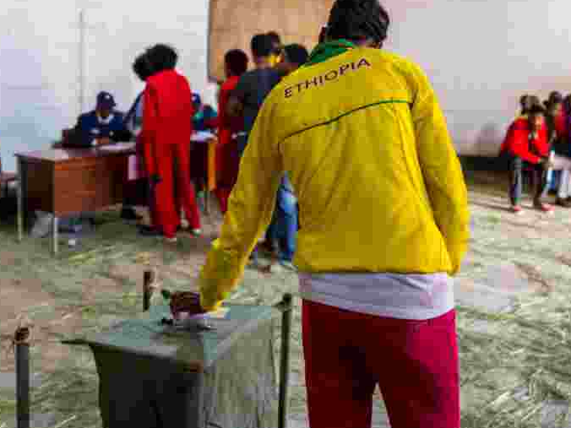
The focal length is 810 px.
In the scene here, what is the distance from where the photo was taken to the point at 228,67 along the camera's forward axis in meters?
6.22

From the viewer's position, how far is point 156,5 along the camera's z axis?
859 cm

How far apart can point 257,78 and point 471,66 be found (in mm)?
5526

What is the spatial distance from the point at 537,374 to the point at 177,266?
2.71 metres

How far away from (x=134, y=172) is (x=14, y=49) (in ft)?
6.09

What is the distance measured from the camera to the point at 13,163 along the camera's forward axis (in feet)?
24.1

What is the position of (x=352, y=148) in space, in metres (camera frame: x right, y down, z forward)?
(0.14, -0.14, 1.74)

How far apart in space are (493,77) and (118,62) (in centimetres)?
472

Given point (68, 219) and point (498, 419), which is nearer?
point (498, 419)

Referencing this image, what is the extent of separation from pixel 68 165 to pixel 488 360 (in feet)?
10.8

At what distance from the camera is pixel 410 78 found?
1780mm

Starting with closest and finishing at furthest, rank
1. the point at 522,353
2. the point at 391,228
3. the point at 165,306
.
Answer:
the point at 391,228 → the point at 165,306 → the point at 522,353

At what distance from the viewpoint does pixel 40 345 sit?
4020 mm

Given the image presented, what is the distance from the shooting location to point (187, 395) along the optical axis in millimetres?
1900

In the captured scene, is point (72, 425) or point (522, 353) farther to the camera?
point (522, 353)

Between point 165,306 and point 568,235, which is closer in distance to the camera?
point 165,306

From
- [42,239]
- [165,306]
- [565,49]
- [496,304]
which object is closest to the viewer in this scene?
[165,306]

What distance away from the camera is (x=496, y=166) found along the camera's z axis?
33.3 ft

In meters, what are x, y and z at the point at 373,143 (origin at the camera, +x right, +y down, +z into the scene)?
(0.19, -0.15, 1.73)

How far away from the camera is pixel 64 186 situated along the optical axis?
5.78m

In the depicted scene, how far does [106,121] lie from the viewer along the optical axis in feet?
23.5

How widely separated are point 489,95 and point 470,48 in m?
0.65

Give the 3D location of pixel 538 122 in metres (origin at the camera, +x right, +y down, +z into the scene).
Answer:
(2.47, -0.89, 7.91)
